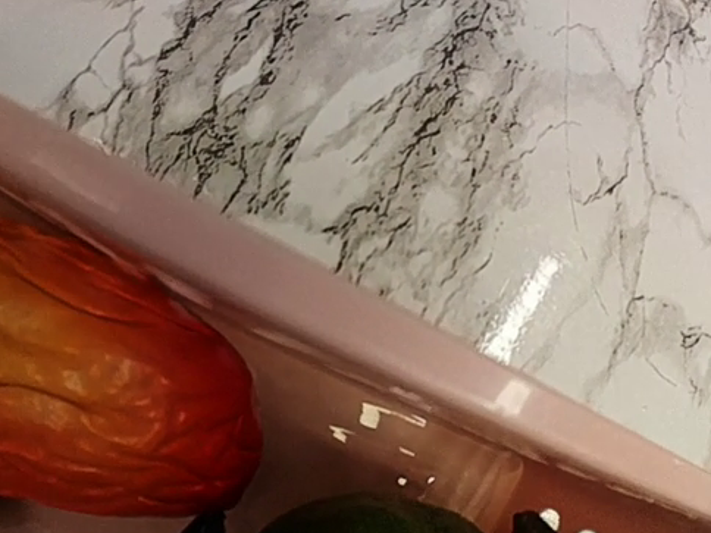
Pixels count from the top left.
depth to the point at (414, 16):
13.6 cm
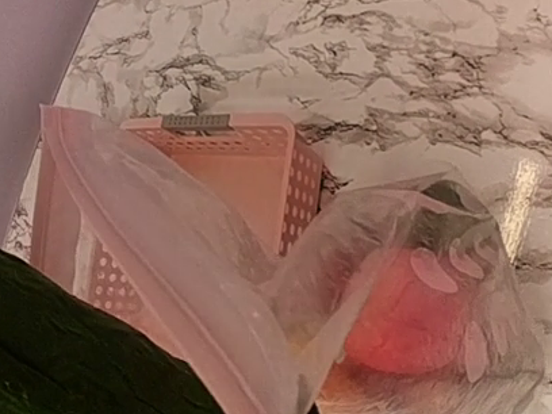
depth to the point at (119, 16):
63.6 cm
